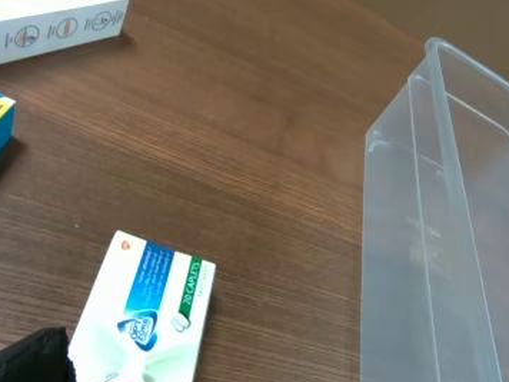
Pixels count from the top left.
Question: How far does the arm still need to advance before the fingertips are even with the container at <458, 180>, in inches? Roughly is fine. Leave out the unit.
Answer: 6

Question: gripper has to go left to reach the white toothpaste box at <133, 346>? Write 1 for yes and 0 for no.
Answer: 1

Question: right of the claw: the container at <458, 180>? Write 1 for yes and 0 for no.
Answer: 1

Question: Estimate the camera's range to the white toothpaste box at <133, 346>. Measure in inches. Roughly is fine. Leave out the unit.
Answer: 7

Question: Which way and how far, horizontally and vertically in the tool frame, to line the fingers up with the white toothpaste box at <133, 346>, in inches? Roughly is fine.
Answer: left 3, then down 3

